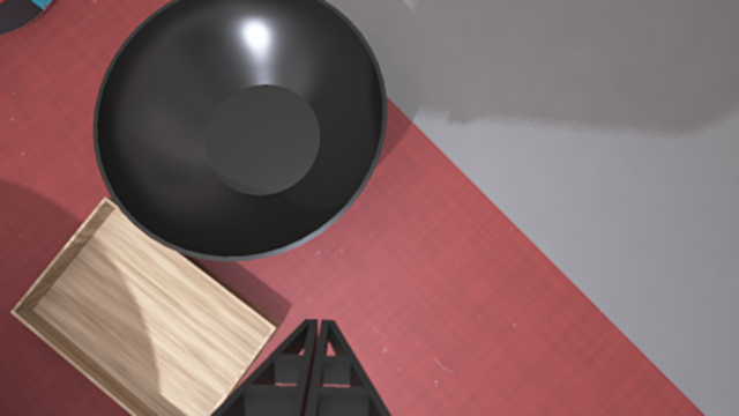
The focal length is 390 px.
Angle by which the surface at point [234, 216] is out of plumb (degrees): 53 deg
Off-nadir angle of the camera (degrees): 9 deg
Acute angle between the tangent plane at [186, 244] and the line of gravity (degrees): 24 deg
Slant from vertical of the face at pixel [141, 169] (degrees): 42 deg
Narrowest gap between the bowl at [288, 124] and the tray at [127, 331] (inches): 0.7 inches
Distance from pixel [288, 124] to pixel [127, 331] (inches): 5.7 inches
